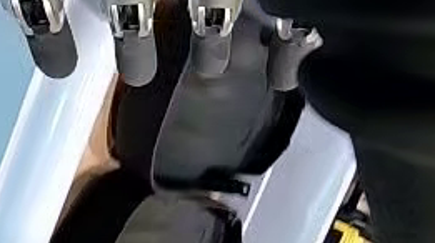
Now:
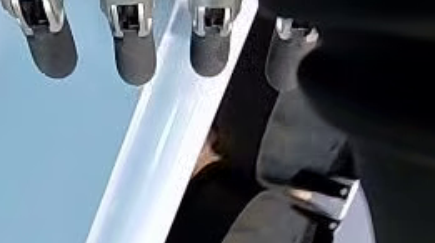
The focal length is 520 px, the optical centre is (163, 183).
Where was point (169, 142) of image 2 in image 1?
[41, 151]
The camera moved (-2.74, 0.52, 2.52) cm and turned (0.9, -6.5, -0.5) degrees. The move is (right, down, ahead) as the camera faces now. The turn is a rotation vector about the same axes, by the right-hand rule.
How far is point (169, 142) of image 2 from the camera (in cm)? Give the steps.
In image 1: (41, 151)
Lens distortion: small
Without the rotation = (41, 151) rotated by (-0.9, 6.5, 0.5) degrees = (102, 159)
Disparity in x = 102 - 169 = -67 px
Pixels from centre = 102 - 163 = -61 px
Depth = (focal length * move right - pixels from centre * move ahead) / disparity = (520 * (-2.74) - (-61) * 2.52) / (-67) = (-1424.8 - (-153.72)) / (-67) = -1271.08 / (-67) = 19.0 cm
